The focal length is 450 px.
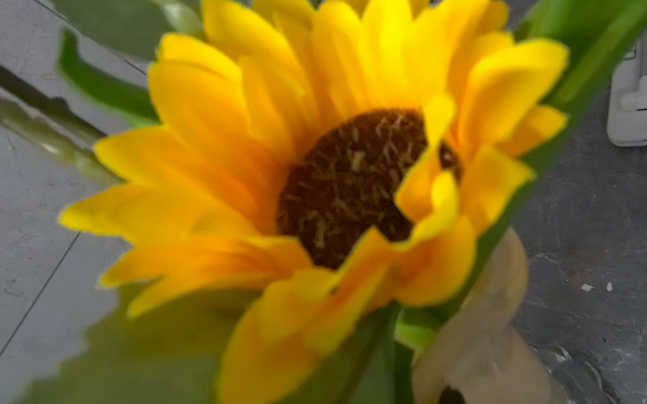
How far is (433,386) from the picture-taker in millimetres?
90

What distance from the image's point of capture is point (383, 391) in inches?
2.79

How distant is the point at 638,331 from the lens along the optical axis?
244 millimetres

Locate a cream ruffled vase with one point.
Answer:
[500, 378]

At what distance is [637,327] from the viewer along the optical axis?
24.5cm

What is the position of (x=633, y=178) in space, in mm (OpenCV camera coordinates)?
(215, -14, 274)

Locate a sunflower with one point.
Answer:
[348, 176]

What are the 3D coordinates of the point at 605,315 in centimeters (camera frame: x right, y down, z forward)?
(17.9, 6.8, 26.1)

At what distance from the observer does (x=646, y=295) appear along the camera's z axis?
0.247m

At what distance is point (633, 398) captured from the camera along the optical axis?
0.236 meters

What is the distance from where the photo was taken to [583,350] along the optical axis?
0.265 metres

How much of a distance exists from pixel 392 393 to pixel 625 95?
0.996ft

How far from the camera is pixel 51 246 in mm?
437
